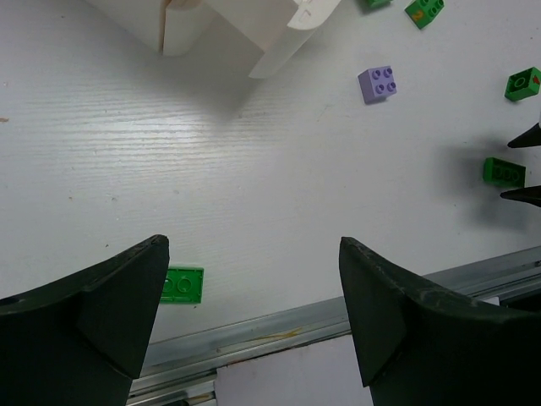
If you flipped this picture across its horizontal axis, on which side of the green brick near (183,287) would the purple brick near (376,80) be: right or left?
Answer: right
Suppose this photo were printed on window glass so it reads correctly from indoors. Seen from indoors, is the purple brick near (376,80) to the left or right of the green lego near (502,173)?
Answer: left
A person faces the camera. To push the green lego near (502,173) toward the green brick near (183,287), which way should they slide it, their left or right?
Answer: right
